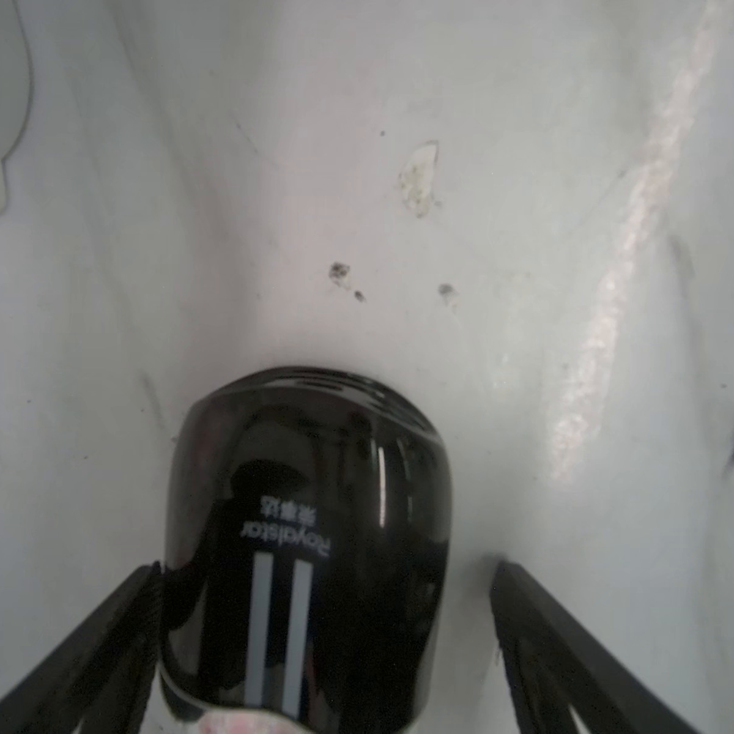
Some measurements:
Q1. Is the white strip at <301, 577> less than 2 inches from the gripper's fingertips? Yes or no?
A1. yes

